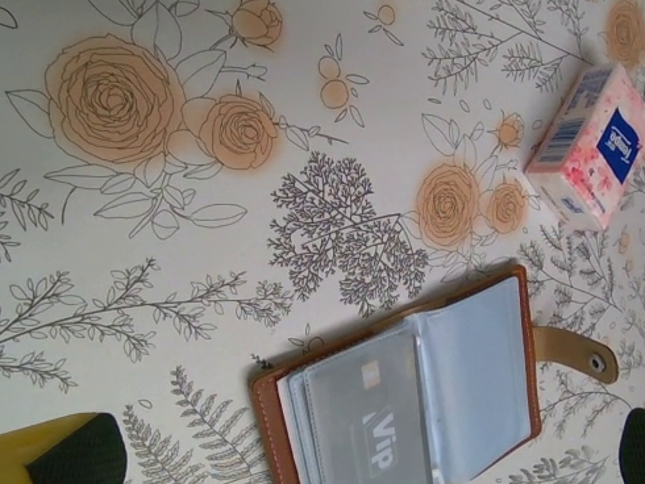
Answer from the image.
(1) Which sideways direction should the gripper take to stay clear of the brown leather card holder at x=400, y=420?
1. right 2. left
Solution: 2.
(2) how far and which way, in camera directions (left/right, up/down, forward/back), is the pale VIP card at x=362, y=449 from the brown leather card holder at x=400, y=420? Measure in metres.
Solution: 0.017 meters left / 0.009 meters down / 0.010 meters back
